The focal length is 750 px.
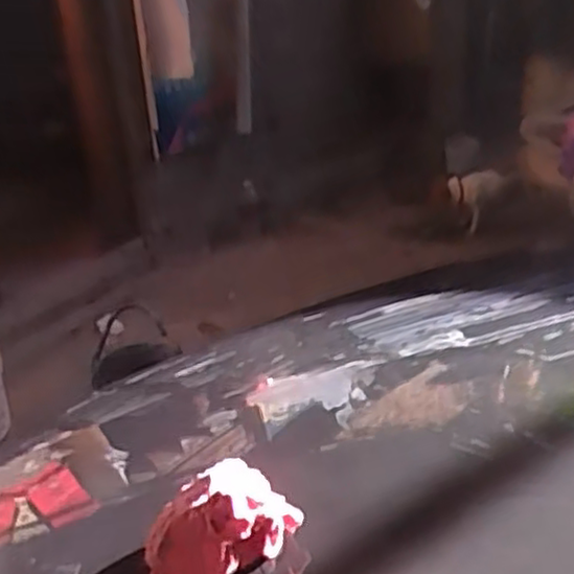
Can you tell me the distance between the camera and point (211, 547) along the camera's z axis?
549 mm

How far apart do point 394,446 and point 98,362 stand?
1.207m

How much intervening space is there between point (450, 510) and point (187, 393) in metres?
0.374

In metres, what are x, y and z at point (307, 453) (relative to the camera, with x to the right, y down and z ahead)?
(0.037, 0.297, 1.330)

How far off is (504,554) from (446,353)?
32.0 cm

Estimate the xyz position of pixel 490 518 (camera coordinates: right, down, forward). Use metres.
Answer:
(0.160, 0.182, 0.580)

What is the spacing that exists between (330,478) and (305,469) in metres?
0.050

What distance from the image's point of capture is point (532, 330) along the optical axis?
86.6cm

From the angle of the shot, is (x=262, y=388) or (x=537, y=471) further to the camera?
(x=262, y=388)

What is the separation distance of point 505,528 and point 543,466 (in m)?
0.085

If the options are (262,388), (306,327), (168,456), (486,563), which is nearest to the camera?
(486,563)

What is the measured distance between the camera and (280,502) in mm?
581

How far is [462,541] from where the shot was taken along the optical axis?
56.2 centimetres

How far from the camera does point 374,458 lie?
52.25 inches

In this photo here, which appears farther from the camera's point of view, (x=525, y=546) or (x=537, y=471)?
(x=537, y=471)

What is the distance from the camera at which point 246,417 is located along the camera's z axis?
4.133 ft

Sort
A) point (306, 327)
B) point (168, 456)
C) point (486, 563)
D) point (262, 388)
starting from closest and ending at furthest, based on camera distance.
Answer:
point (486, 563), point (262, 388), point (306, 327), point (168, 456)

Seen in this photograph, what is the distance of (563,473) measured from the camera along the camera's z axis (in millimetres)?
621

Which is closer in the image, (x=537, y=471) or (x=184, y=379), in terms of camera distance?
(x=537, y=471)

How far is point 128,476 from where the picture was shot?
128.7cm

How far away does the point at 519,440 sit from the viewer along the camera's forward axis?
2.170 ft

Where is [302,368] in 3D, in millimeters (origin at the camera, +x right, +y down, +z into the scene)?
(19, 96, 882)

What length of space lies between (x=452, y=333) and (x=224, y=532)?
433mm
